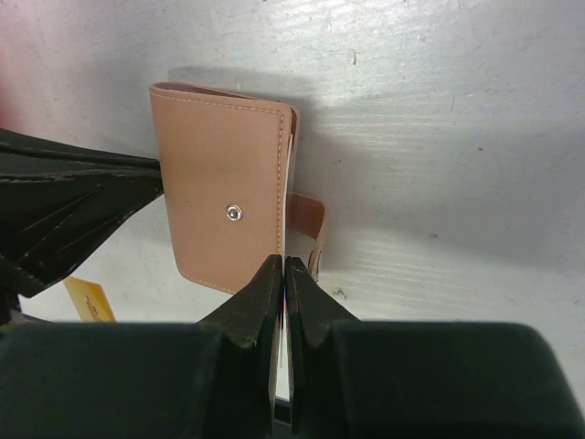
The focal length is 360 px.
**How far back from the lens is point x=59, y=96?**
0.215 m

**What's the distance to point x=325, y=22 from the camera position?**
0.135 m

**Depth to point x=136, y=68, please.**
0.181 m

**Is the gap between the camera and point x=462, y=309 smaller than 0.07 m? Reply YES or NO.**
NO

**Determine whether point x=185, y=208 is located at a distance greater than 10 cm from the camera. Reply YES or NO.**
YES

